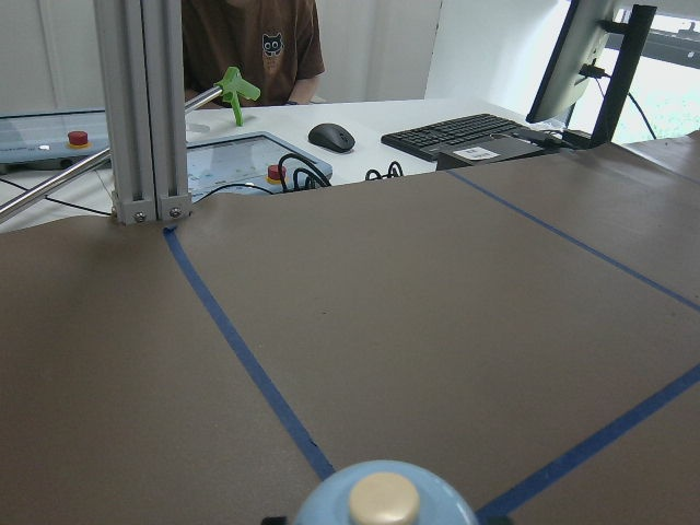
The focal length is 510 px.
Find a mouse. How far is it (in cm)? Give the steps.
Position in the image: (331, 137)
Edge pixels: (312, 130), (354, 145)
Size in pixels = sqrt((354 - 312)**2 + (145 - 130)**2) = 45 px
Actual size ~ 9.1 cm
Depth = focal length * actual size / size in pixels = 510 * 9.1 / 45 = 103.1 cm
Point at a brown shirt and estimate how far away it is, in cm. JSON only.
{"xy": [249, 48], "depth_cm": 137.7}
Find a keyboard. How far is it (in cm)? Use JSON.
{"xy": [454, 135], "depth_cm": 115.1}
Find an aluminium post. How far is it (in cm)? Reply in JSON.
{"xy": [143, 109], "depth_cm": 43.1}
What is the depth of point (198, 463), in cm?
27.1
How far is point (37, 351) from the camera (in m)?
0.326
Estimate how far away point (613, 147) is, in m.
0.914
